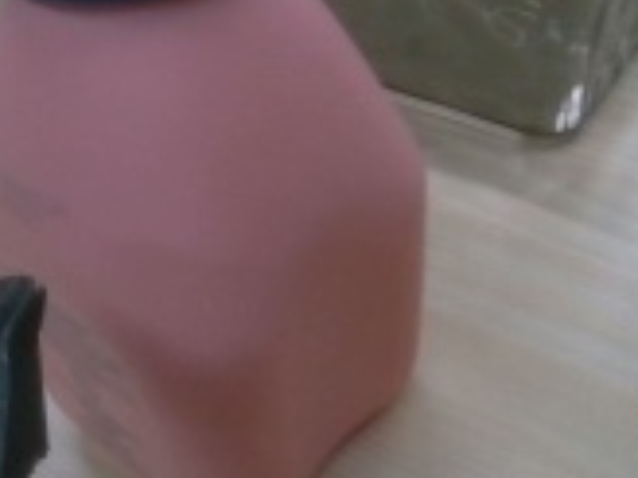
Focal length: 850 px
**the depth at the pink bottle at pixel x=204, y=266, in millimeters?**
118 millimeters

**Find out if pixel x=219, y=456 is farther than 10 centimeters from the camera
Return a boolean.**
true

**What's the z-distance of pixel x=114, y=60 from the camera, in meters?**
0.108 meters

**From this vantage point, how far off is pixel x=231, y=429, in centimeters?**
13.7 centimeters

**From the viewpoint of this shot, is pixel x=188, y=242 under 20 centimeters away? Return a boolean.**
true

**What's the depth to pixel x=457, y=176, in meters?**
0.245 meters

